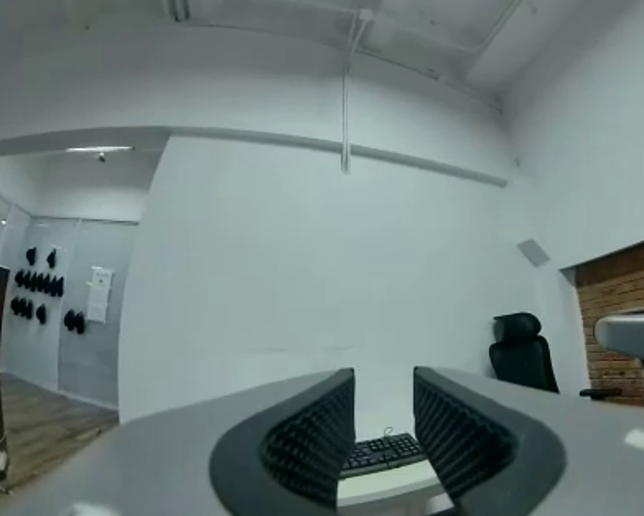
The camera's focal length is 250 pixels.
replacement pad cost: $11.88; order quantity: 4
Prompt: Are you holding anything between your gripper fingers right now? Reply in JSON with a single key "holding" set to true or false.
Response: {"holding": false}

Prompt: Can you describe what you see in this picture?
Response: Past my two dark, textured gripper fingers there is a black keyboard on a white surface, with a white wall behind it, a black chair and some brick on the right, and a room with black objects hung on its wall on the left.

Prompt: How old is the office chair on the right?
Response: I can't tell the chair's age from a photo.

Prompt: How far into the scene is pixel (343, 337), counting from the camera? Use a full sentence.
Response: Pixel (343, 337) sits 110.8 centimetres from the camera.

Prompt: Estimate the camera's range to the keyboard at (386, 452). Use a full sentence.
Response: The keyboard at (386, 452) lies at roughly 55.1 centimetres from the camera.

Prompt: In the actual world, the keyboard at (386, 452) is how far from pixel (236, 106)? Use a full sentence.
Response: distance from the keyboard at (386, 452) to pixel (236, 106) is roughly 173.0 centimetres

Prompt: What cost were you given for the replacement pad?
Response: $11.88

